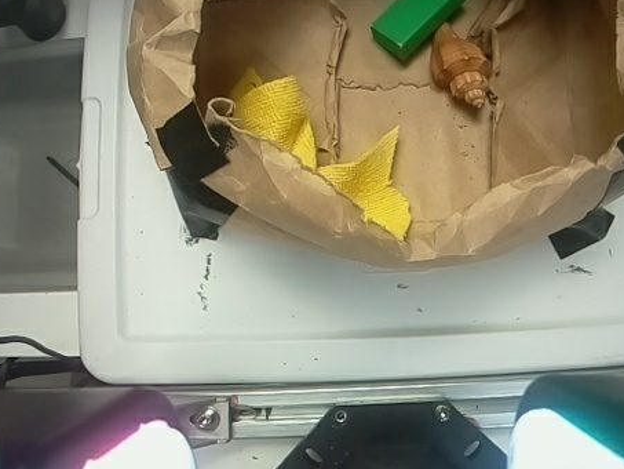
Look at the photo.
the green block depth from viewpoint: 28.3 cm
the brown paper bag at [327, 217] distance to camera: 17.0 cm
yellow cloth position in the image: [357, 178]
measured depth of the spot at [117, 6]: 32.3 cm
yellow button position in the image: yellow button not visible
